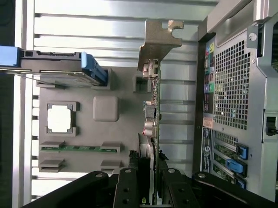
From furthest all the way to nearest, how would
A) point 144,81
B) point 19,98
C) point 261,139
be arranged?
point 19,98
point 144,81
point 261,139

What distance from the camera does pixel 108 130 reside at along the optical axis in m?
0.33

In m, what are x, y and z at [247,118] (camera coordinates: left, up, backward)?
(-0.127, -0.014, -0.199)

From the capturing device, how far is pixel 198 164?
1.079 feet

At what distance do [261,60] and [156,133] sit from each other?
14.9 centimetres

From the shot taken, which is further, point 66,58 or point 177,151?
point 177,151

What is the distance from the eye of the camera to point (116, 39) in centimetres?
33.5

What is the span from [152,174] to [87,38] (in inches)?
11.81

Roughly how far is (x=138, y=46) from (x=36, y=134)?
26.6 cm

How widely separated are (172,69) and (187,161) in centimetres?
18.8

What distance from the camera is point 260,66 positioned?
7.25 inches

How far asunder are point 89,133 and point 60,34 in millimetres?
201

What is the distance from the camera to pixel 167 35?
10.5 centimetres

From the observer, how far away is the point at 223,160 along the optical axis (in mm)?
275

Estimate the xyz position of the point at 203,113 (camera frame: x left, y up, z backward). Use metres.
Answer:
(-0.122, -0.013, -0.324)

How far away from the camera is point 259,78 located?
18.1cm

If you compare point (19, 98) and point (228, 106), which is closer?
point (228, 106)

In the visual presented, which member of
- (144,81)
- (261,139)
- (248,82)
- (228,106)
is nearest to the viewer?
(261,139)

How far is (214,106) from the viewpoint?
282 mm

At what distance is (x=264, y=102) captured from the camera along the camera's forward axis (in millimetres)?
173

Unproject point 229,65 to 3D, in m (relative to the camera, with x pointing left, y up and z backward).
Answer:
(-0.129, 0.057, -0.241)

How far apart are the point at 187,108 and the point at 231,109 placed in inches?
4.48

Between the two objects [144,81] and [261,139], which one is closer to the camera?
[261,139]
